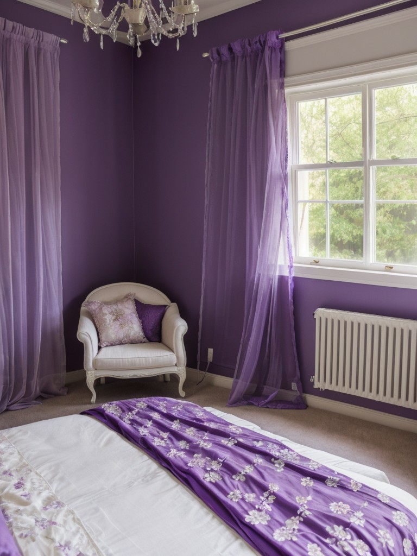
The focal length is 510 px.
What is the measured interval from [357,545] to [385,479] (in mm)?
647

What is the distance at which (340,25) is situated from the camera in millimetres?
3346

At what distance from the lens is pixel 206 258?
163 inches

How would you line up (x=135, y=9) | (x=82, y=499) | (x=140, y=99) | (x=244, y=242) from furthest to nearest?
(x=140, y=99) → (x=244, y=242) → (x=135, y=9) → (x=82, y=499)

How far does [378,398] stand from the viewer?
3.34m

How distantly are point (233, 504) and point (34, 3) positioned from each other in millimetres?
3809

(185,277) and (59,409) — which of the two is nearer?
(59,409)

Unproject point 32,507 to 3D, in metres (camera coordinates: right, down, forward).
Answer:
(-0.53, 0.69, 1.53)

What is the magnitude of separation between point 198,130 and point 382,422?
8.63ft

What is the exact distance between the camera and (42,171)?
3918 mm

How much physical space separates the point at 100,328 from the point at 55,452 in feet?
6.63

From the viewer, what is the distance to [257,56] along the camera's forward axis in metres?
3.69

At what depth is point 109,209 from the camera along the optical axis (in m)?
4.60

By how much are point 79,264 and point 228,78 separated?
1.95 metres

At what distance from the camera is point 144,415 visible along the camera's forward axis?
2268 mm

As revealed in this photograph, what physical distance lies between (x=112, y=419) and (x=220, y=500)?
2.52ft

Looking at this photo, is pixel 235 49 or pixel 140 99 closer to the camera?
pixel 235 49

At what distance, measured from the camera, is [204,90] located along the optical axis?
4.14 metres

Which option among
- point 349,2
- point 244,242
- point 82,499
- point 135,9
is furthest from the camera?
point 244,242

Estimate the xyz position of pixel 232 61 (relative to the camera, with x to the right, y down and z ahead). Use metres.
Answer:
(0.18, -1.62, 3.83)

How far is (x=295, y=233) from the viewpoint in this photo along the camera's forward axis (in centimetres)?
381

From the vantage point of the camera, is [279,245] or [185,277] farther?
[185,277]

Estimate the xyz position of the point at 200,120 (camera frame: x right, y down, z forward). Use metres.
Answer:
(-0.07, -1.29, 4.20)
